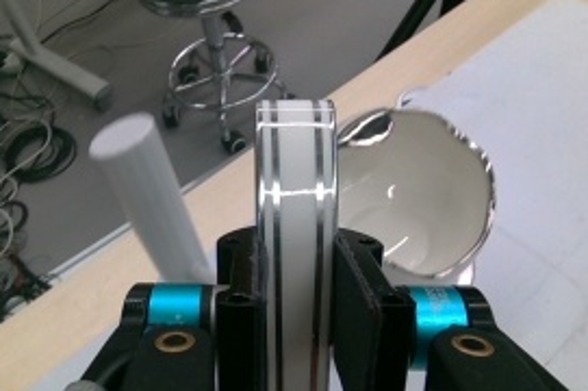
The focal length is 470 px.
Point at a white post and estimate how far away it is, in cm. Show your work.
Position in the image: (148, 190)
Opposite edges: (127, 215), (182, 193)
Size in pixels = sqrt((182 - 127)^2 + (215 - 193)^2) = 59 px
Real size: about 1.8 cm
Depth = focal length * real size / size in pixels = 470 * 1.8 / 59 = 14.3 cm
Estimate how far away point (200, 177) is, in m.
1.313
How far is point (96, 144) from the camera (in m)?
0.129
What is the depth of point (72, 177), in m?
1.387
